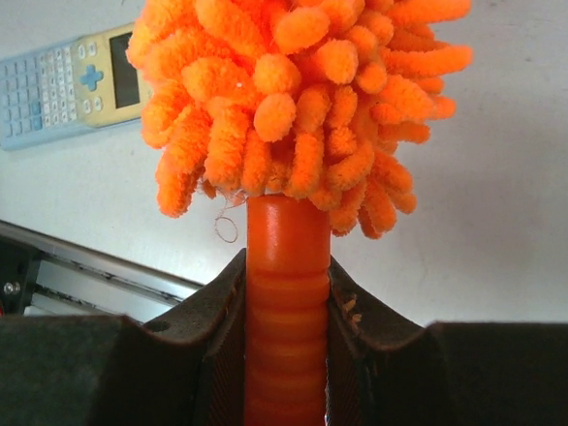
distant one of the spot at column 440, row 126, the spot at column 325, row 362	spot at column 440, row 126
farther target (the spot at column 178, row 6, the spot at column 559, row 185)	spot at column 559, row 185
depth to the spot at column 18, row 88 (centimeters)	33.5
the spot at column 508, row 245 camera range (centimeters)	24.5
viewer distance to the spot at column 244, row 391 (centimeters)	10.6
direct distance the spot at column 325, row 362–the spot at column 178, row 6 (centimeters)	10.0
